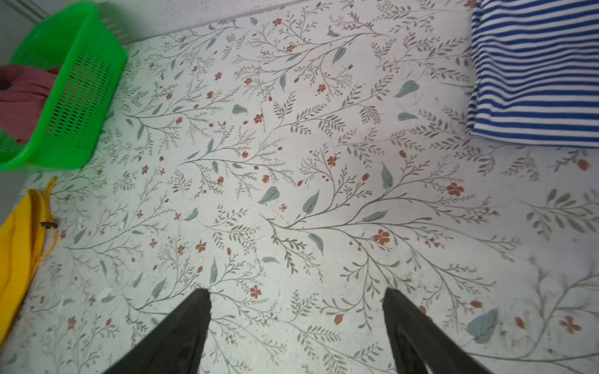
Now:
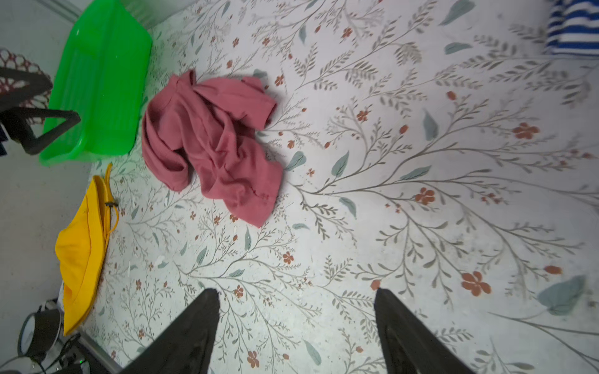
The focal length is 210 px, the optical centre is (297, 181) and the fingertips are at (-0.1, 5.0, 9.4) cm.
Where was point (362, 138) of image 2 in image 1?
[330, 180]
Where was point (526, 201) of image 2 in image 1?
[457, 246]
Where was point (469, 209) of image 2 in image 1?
[416, 250]
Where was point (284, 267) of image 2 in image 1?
[250, 302]
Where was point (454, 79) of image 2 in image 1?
[405, 141]
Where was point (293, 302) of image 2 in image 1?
[258, 339]
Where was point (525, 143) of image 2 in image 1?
[455, 199]
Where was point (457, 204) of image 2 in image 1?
[407, 245]
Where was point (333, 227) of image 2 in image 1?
[302, 262]
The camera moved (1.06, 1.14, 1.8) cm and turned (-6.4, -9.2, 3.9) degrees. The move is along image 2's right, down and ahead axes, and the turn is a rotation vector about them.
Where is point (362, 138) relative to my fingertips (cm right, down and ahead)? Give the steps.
Match in image 1: (330, 180)
Lens distortion: small, but non-square pixels can throw off triangulation
Depth by eye ~ 24.2 cm
Right of the camera ~ 7.4 cm
Down from the camera ~ -4.7 cm
Offset = (right, down, depth) - fingertips = (7.4, -4.7, 24.2) - (-0.1, 5.0, 9.4) = (7.5, -9.7, 14.8) cm
Would closing now pinch that exact spot? no
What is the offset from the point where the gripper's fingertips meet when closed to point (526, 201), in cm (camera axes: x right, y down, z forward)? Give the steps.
Match in image 1: (457, 246)
Lens distortion: small, but non-square pixels can throw off triangulation
Depth by eye ~ 17.0 cm
Right of the camera = (x - centre x) * depth / focal length = (526 - 297) * 17.0 / 210 = 18.5 cm
Down from the camera = (y - centre y) * depth / focal length = (201 - 181) * 17.0 / 210 = 1.6 cm
Offset = (right, down, depth) - fingertips = (18.5, 1.6, 17.0) - (-0.1, 5.0, 9.4) = (18.6, -3.4, 7.6) cm
Would closing now pinch that exact spot? no
